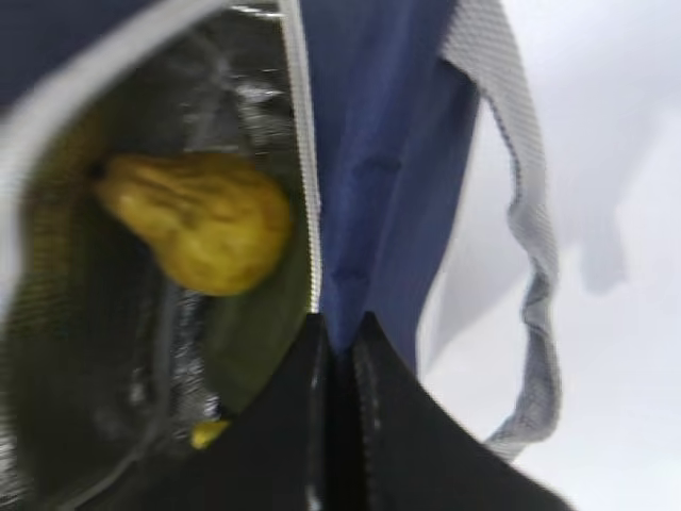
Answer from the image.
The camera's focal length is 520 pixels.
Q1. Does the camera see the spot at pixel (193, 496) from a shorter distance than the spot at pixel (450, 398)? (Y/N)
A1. Y.

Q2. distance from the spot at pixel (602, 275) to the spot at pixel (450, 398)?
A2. About 10.1 centimeters.

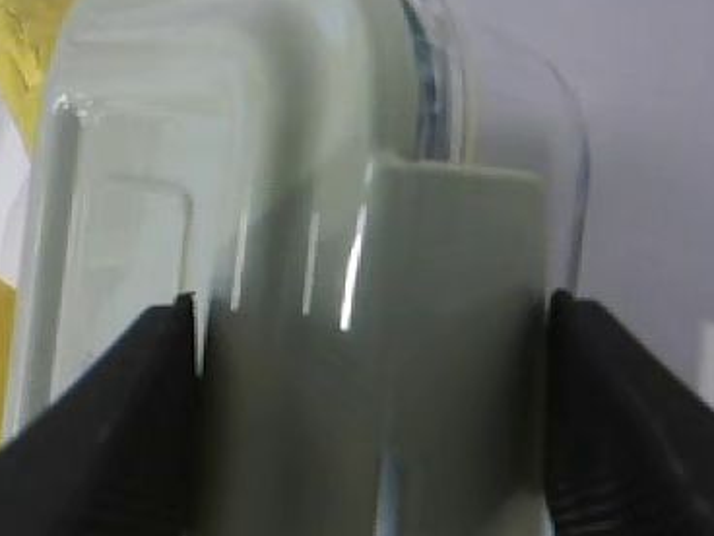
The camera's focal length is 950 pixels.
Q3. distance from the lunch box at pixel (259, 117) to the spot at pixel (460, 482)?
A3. About 5.1 centimeters.

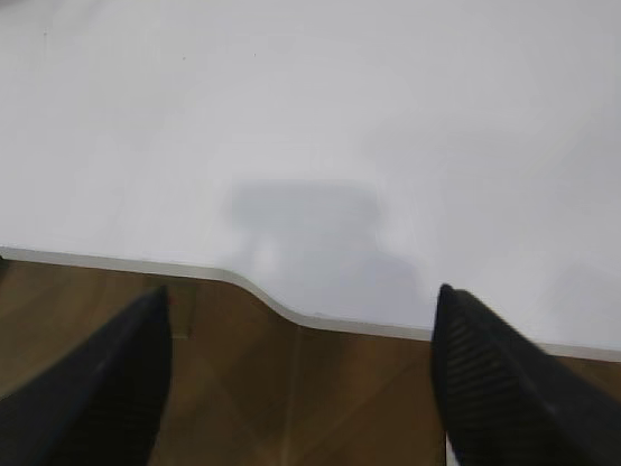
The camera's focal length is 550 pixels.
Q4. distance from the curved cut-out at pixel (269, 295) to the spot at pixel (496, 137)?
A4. About 20.5 centimeters.

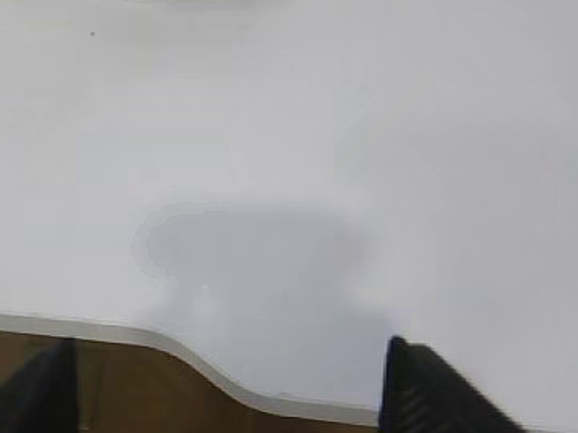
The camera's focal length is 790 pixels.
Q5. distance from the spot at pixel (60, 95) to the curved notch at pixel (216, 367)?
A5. About 17.9 centimeters.

